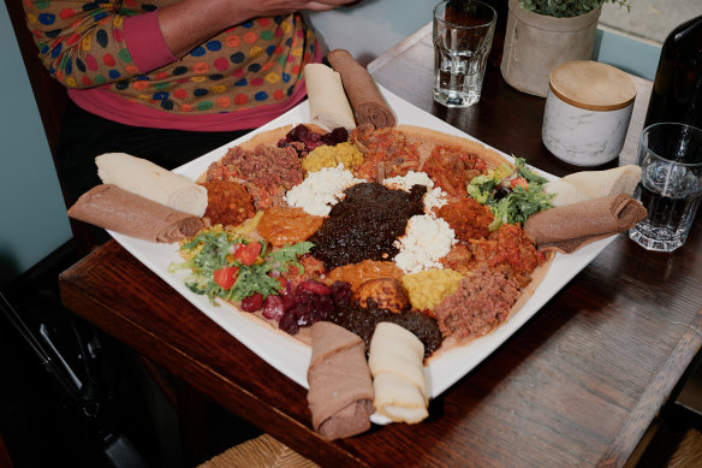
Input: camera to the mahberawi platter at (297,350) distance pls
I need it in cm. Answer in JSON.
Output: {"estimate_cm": 108.1}
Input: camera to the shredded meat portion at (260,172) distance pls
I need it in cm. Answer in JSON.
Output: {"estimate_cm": 126.3}
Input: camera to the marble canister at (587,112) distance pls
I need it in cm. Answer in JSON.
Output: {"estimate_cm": 126.6}
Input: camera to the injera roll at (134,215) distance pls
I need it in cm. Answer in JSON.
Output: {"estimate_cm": 117.1}
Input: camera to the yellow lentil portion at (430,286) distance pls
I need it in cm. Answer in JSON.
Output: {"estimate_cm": 112.2}
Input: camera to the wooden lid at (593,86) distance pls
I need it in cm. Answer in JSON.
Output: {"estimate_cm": 128.4}
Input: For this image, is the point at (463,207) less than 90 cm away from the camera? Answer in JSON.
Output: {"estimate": false}
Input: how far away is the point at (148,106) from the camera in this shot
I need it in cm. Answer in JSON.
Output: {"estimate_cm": 153.7}
